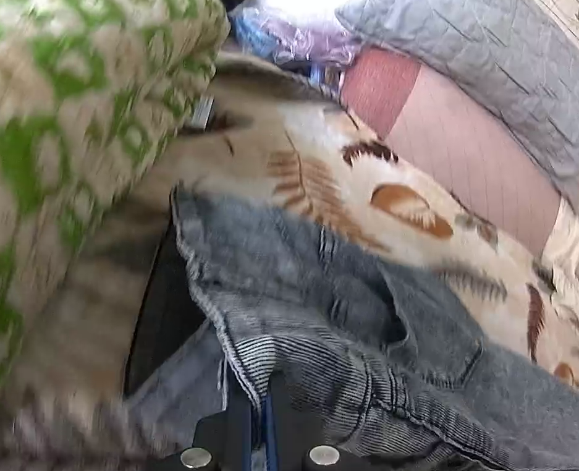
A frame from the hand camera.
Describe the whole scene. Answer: A gripper at the bottom of the view is at a grey denim garment lying on cream fabric printed with brown leaves. A bulky cream and green patterned item is on the left, and pink and grey quilted fabric is at the upper right. Some shiny, crinkled purple and blue material is visible at the top.
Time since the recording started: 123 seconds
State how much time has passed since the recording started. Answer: 123 seconds
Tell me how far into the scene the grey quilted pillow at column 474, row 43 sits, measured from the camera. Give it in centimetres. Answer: Maybe 53.0 centimetres.
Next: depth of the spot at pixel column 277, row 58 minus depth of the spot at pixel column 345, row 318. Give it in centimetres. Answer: By about 32.3 centimetres.
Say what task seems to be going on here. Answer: Picking up or folding clothing
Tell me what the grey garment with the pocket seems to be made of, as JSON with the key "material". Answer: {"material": "denim"}
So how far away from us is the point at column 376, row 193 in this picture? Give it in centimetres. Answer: Its depth is about 50.5 centimetres.
